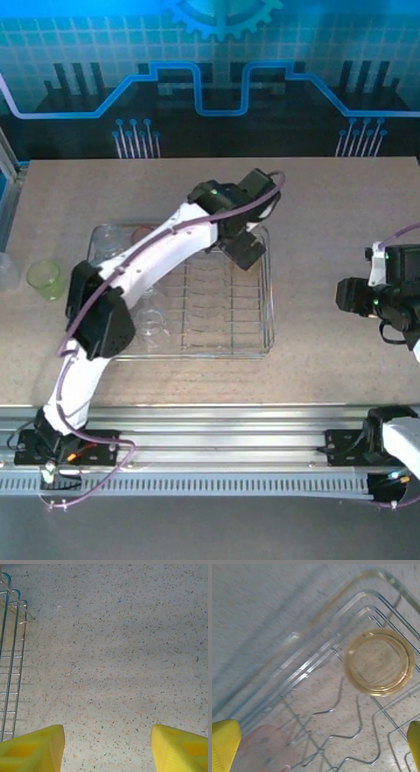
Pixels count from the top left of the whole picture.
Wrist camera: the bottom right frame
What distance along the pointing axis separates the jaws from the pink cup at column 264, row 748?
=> It's 13.8 cm.
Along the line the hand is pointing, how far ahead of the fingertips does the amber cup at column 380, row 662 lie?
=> The amber cup at column 380, row 662 is 5.5 cm ahead.
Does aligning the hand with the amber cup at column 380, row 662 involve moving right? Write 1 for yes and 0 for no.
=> 1
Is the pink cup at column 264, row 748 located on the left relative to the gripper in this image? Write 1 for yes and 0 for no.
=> 1
